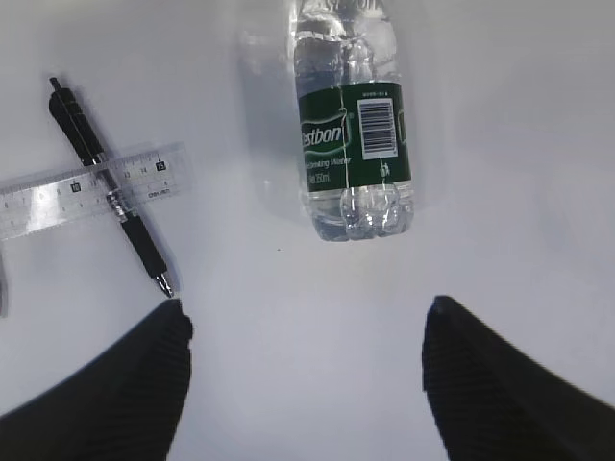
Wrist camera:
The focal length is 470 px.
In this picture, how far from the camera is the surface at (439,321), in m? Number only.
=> 0.105
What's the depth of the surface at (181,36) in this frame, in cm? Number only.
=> 29.0
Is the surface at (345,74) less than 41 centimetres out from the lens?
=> Yes.
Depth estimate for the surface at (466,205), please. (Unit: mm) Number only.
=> 315
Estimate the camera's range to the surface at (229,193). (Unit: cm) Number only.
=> 29.9
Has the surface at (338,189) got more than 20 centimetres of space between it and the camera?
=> Yes.
